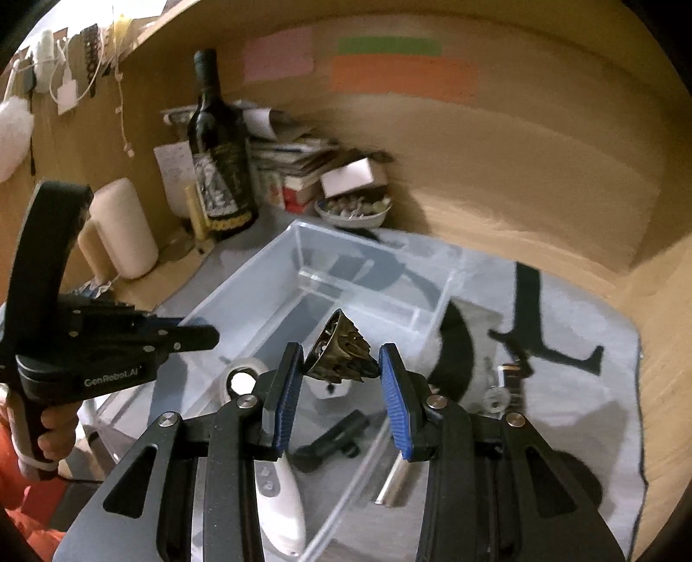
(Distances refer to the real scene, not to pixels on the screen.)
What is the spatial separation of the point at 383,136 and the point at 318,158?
0.10 metres

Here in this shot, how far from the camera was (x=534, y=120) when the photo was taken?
218mm

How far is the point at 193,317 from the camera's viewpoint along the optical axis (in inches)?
7.04

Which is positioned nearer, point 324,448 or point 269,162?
point 324,448

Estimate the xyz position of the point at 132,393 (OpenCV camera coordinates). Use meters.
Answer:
(-0.204, 0.105, 0.189)

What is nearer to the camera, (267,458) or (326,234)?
(267,458)

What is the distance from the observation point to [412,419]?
0.227ft

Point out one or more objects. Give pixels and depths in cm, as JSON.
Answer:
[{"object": "dark perforated metal cone", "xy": [342, 355], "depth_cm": 11.7}]

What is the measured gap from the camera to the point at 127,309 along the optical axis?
15.4 centimetres

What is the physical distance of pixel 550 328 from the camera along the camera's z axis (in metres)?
0.24

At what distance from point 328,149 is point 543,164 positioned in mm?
300

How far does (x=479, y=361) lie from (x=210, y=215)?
36.2cm

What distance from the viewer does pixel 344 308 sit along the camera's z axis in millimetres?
276

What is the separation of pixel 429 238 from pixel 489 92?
0.23m

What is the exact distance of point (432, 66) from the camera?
241 mm

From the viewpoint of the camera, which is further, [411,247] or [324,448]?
[411,247]

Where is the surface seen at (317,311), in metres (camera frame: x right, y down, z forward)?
(-0.022, 0.026, 0.274)

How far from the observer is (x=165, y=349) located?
0.14m
